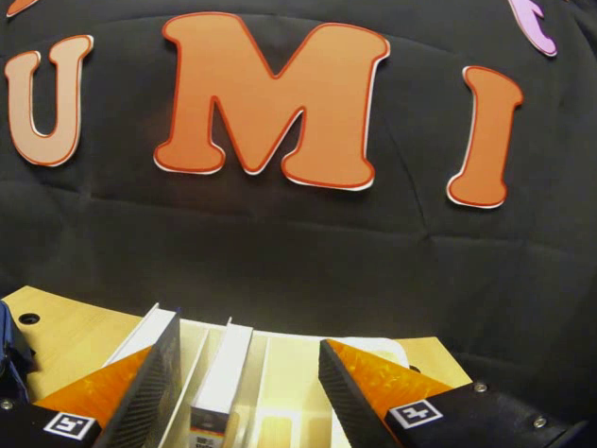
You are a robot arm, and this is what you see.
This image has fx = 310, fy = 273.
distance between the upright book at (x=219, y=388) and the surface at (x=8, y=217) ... 71 centimetres
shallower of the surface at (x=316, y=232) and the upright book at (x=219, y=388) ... the upright book at (x=219, y=388)
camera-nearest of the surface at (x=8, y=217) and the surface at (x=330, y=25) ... the surface at (x=330, y=25)
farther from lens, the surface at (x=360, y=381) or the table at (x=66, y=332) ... the table at (x=66, y=332)
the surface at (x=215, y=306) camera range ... 58 centimetres
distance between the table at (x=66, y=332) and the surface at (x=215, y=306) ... 34 centimetres
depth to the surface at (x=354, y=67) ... 40 centimetres
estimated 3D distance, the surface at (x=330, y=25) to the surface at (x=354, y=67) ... 9 centimetres
